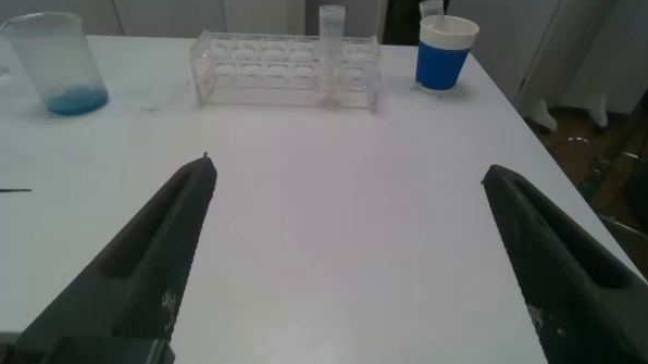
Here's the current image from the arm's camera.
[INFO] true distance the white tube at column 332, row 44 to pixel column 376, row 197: 21.0 cm
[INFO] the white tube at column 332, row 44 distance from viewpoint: 44.0 cm
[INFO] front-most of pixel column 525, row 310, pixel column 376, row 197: Pixel column 525, row 310
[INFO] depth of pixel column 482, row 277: 28.7 cm
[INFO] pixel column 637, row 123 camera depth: 93.5 cm
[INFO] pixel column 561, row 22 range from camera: 141.0 cm
